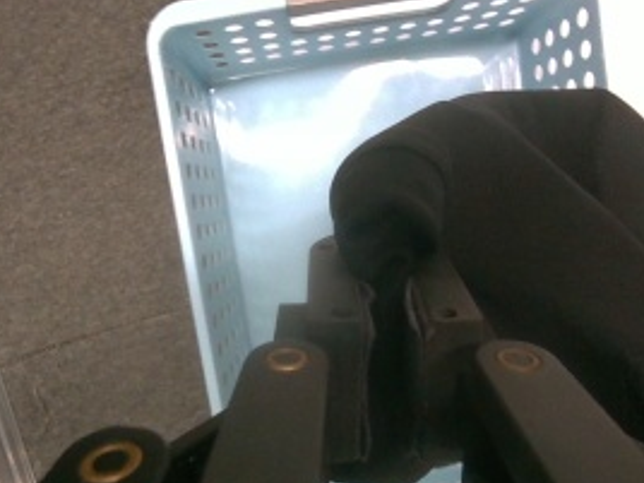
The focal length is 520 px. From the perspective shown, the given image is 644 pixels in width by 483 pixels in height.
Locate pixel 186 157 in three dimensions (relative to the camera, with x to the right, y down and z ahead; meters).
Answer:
(-0.064, -0.040, 0.248)

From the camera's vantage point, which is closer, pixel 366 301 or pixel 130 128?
pixel 366 301

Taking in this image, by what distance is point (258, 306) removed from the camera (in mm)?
325

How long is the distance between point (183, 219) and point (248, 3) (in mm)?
101

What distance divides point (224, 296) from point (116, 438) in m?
0.222

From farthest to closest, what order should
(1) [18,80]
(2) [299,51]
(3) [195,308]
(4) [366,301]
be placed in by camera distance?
(1) [18,80]
(2) [299,51]
(3) [195,308]
(4) [366,301]

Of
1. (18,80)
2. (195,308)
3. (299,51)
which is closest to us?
(195,308)

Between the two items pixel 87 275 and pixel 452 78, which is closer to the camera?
pixel 452 78

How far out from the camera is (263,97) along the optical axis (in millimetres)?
314

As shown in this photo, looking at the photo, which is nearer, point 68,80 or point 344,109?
point 344,109

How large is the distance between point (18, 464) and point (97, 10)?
84.8cm

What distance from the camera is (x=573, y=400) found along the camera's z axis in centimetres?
6.3

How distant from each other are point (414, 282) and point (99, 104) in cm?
98.4

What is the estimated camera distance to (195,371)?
3.207 feet

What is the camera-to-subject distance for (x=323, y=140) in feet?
1.041

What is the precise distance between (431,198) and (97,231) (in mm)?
957

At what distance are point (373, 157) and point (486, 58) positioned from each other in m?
0.245

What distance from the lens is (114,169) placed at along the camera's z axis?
0.952 meters

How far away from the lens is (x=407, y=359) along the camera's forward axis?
0.086 meters

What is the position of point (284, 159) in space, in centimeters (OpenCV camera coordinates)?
(-2.3, -5.0, 31.7)

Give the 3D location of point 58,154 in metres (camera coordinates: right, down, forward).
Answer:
(-0.479, -0.158, 0.947)

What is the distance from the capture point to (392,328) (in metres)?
0.093

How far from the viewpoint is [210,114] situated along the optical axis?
0.307m
